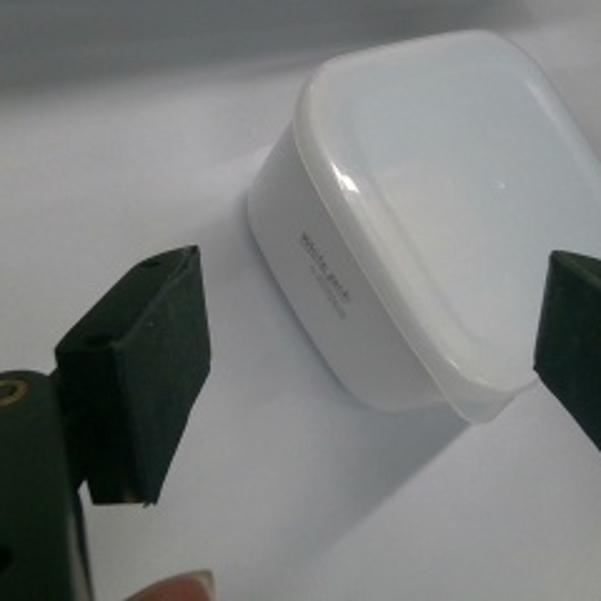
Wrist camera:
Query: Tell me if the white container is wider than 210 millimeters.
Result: no
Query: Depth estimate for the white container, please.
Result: approximately 162 millimeters
